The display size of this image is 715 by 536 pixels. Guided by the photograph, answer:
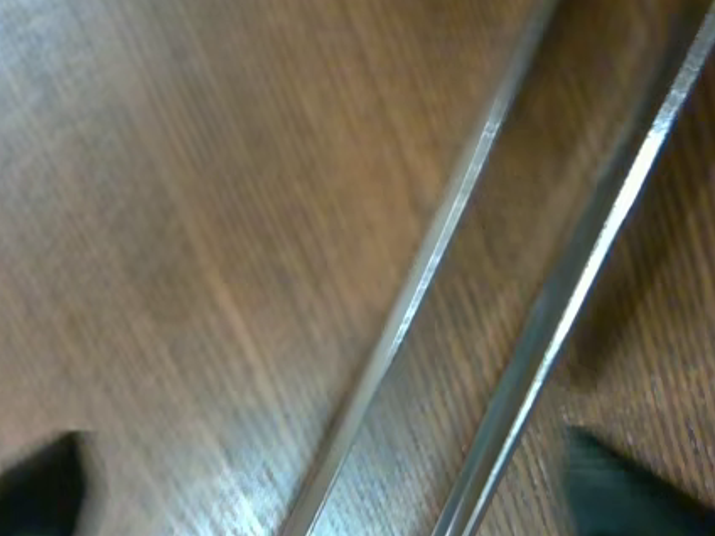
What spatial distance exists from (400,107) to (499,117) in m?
0.017

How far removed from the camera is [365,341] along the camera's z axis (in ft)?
0.360

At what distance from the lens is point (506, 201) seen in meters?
0.100

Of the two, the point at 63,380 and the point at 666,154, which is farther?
the point at 63,380

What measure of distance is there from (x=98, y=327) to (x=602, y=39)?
111 millimetres

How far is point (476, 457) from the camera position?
0.376 ft

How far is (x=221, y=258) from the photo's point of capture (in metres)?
0.108

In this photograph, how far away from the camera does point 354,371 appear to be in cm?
11.2

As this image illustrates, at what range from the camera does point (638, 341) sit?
4.14 inches

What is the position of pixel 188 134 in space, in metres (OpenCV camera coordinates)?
(-0.032, -0.025, 0.102)

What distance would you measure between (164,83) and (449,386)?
8.0 centimetres

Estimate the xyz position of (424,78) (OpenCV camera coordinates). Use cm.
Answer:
(1.1, -3.3, 9.6)

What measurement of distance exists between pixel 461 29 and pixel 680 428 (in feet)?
0.283

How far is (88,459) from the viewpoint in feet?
0.406

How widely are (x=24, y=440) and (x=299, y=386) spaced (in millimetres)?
69

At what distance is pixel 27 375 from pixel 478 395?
9.9 cm

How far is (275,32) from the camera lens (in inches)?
3.76

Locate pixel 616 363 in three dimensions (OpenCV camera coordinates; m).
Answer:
(0.049, 0.018, 0.107)

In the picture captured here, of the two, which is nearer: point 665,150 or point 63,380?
point 665,150

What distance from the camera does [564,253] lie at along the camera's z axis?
0.102 m
